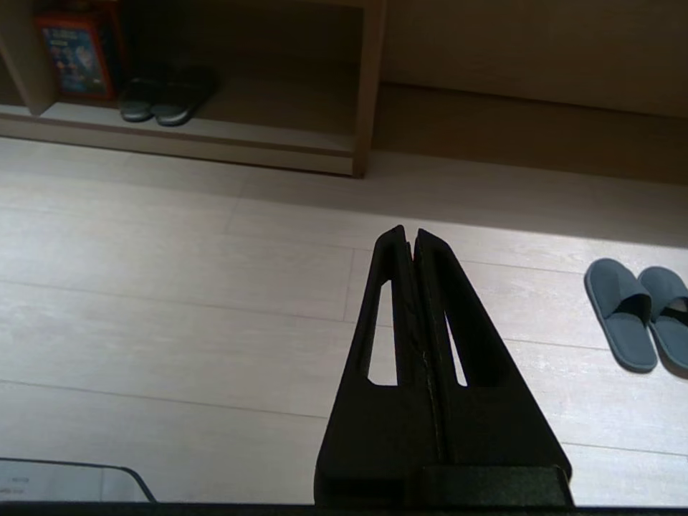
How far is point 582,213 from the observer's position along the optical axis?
1.131 m

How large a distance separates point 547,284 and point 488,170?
1.297 feet

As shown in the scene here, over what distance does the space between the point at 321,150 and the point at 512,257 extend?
1.717 ft

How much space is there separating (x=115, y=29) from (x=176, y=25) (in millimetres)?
295

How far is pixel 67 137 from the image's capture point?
1.204 m

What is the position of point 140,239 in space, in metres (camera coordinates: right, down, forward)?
(-0.430, -0.041, 1.014)

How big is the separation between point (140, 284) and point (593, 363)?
88.7cm

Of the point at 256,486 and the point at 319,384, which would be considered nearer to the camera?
the point at 256,486

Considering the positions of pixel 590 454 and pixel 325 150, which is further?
pixel 325 150

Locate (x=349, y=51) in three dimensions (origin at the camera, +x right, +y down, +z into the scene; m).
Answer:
(0.019, -0.644, 1.440)

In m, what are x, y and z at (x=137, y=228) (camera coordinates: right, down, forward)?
(-0.443, -0.063, 1.033)

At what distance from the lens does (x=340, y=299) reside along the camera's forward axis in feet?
3.044

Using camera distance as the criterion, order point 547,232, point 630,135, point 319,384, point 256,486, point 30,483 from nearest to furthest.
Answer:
point 30,483, point 256,486, point 319,384, point 547,232, point 630,135

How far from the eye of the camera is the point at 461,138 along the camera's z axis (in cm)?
133.0

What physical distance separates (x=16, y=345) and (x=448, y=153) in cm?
106.2

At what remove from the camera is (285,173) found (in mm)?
1187

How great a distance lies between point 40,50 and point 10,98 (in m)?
0.165

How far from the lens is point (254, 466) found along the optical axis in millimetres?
703

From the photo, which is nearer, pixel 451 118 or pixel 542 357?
pixel 542 357

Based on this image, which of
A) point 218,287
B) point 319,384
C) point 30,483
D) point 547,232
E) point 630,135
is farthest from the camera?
point 630,135

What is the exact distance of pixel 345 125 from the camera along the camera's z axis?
1.219 m

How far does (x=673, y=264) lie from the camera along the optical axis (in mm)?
1026

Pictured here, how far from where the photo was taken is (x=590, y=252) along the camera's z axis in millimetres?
1042
